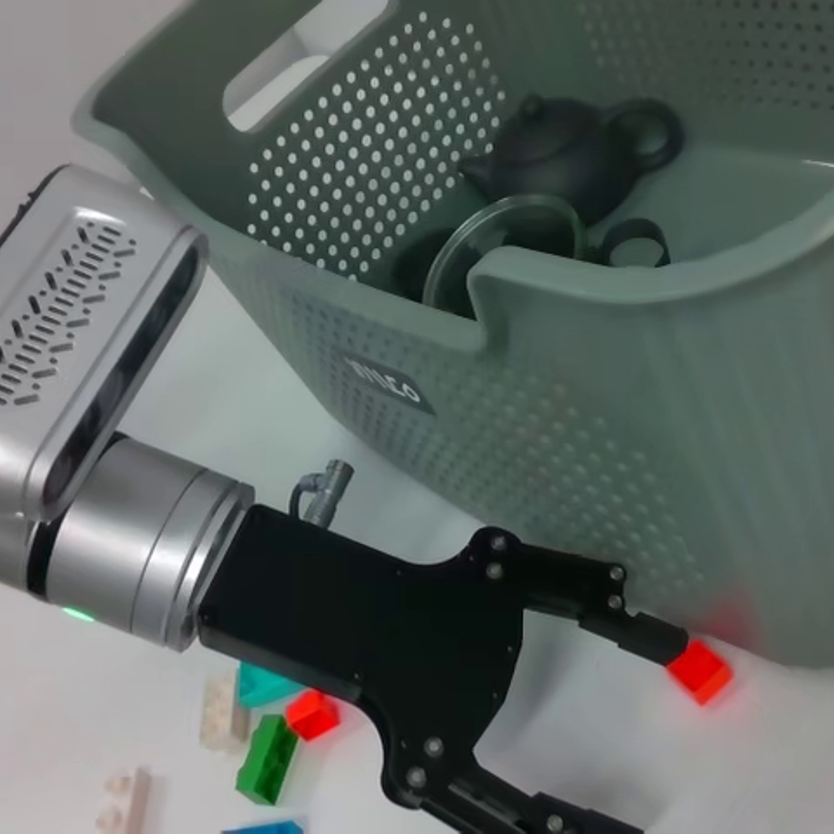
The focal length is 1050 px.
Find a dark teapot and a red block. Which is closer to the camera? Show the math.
Dark teapot: at (569, 148), depth ≈ 54.7 cm
Red block: at (313, 713), depth ≈ 41.3 cm
Comparison: 41.3 < 54.7
Closer to the camera: red block
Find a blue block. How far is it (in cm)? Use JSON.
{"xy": [263, 687], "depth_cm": 43.8}
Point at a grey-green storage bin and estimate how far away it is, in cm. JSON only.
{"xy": [765, 421], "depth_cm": 25.3}
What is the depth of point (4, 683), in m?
0.53
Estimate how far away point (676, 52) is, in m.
0.53
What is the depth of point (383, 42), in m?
0.54
